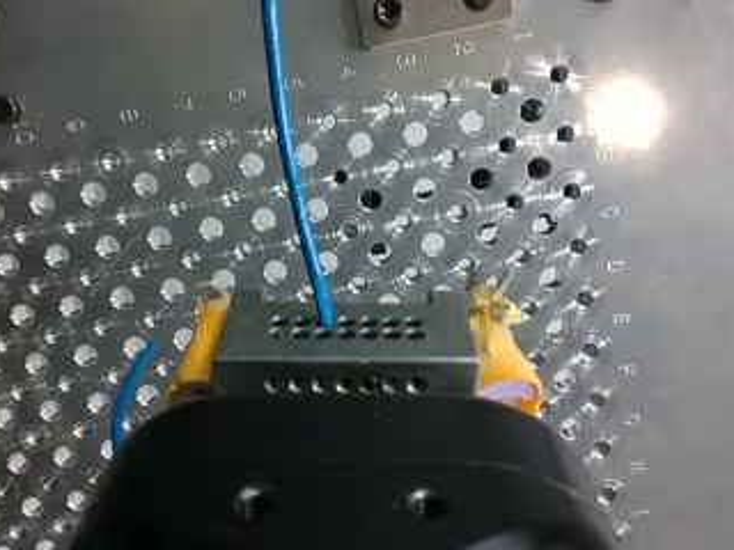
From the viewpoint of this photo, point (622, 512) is 27.6 centimeters away.
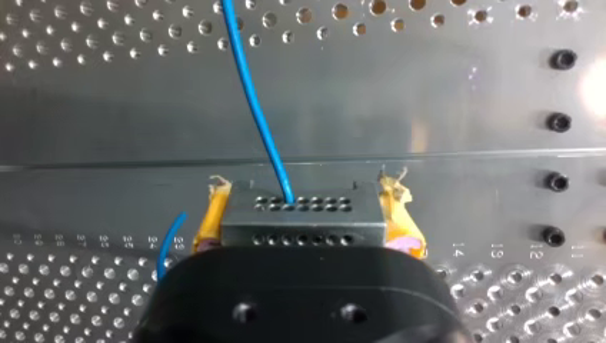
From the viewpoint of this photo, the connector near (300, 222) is 10.5 centimeters away.
